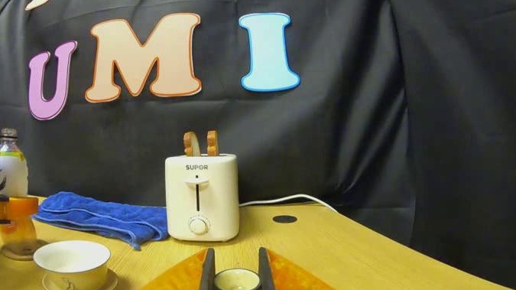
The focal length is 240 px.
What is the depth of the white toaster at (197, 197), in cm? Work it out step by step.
Physical span: about 13.4 cm
Endpoints: (166, 199), (238, 196)
Span in pixels = sqrt((238 - 166)^2 + (199 - 196)^2) = 72 px
Distance from the camera = focal length * physical span / span in pixels = 240 * 13.4 / 72 = 44.7 cm
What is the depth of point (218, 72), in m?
0.771
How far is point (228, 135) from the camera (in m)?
0.771
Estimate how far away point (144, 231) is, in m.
0.419
